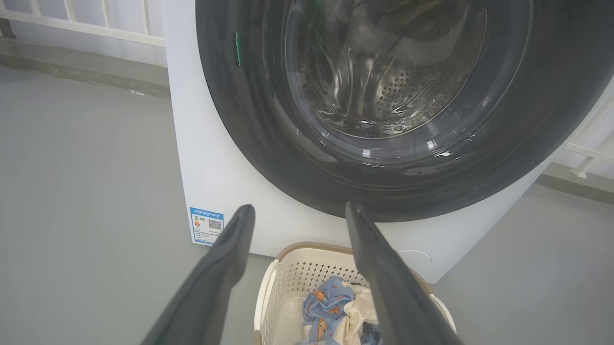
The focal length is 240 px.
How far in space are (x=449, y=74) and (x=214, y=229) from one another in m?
0.49

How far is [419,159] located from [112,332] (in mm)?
573

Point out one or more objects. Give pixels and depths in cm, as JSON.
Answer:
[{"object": "washing machine door", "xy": [394, 96], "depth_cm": 35.4}]

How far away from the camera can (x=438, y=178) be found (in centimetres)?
35.2

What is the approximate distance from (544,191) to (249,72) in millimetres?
1375

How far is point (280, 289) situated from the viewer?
45.2 cm

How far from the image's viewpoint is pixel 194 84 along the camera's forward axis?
0.31m

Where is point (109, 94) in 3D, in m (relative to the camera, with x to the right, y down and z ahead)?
(-0.828, -0.299, 0.961)

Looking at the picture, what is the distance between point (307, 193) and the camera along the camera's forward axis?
0.37 meters

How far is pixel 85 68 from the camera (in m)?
0.93

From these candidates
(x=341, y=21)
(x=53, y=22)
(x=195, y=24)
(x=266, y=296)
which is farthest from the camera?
(x=53, y=22)

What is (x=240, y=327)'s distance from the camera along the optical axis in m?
0.42

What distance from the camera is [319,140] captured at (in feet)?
1.16

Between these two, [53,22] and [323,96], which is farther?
[53,22]

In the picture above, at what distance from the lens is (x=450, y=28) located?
0.956ft

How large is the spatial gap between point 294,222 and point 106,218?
44.7 centimetres

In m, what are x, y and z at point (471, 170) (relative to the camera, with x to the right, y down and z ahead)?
(0.234, 0.007, 0.335)

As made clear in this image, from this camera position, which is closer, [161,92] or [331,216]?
[331,216]
